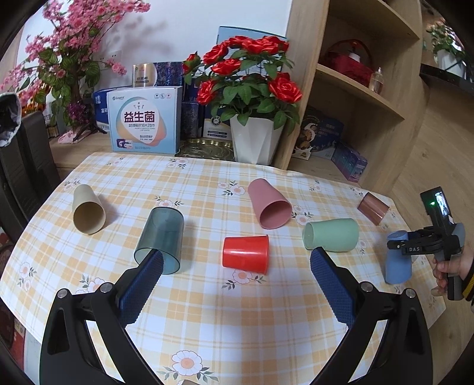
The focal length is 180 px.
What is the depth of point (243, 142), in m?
0.513
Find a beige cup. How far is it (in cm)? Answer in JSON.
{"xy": [88, 210], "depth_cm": 27.6}
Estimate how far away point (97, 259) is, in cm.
23.1
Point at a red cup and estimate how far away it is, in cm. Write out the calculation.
Position in the image: (242, 253)
Endpoints: (222, 252), (268, 254)
Apparent size = √((268 - 222)² + (254 - 252)²) = 46 px
Real size ≈ 6.6 cm
Distance = focal length × real size / apparent size = 180 × 6.6 / 46 = 25.8 cm
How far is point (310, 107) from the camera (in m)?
0.670
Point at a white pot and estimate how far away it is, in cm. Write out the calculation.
Position in the image: (255, 139)
Endpoints: (232, 138), (277, 143)
Apparent size = √((277 - 232)² + (143 - 138)²) = 45 px
Real size ≈ 13.5 cm
Distance = focal length × real size / apparent size = 180 × 13.5 / 45 = 54.0 cm
